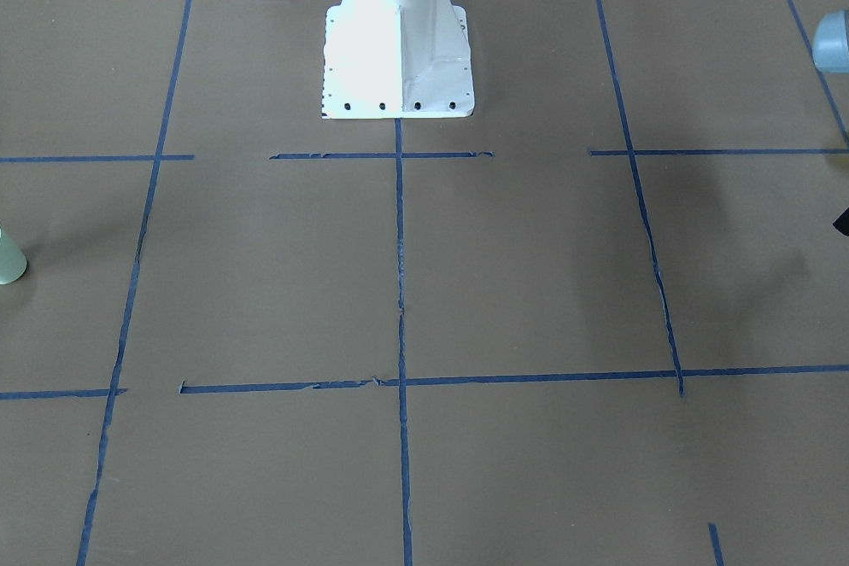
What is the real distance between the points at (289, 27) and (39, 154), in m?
0.482
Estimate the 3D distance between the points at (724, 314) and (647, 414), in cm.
20.7
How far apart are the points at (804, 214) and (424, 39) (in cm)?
69.6
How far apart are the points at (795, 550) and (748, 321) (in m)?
0.320
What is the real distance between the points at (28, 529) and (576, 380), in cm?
73.3
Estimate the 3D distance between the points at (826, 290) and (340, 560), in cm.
82.3
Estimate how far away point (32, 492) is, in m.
0.753
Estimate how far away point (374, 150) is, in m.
0.995
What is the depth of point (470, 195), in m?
0.971
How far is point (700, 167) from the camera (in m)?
1.014
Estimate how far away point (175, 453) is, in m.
0.782
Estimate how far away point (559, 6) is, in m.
1.161
